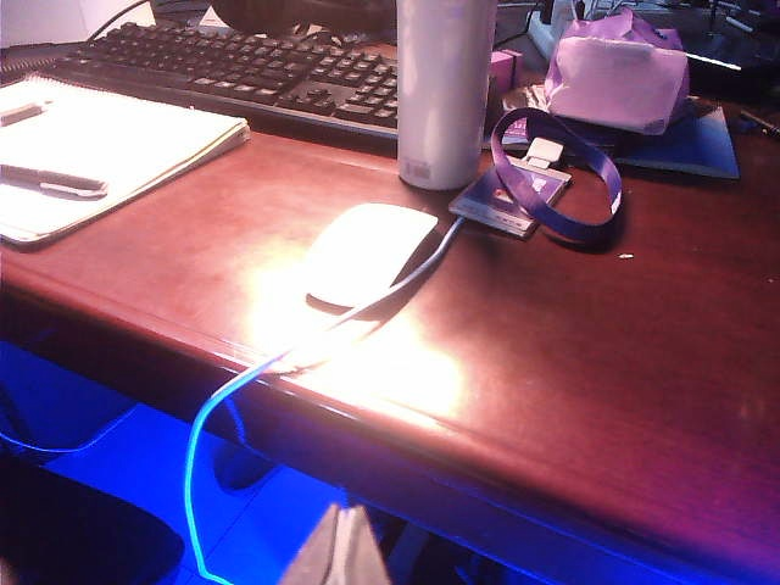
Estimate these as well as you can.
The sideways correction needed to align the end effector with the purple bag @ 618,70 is 7.0 inches right.
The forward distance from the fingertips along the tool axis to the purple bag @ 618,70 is 16.0 inches.
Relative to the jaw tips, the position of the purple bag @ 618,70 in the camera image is higher.
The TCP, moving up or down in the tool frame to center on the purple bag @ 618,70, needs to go 0.8 inches up.
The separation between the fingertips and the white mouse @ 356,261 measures 9.4 inches.
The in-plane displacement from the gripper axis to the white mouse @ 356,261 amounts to 0.7 inches left and 2.4 inches down.
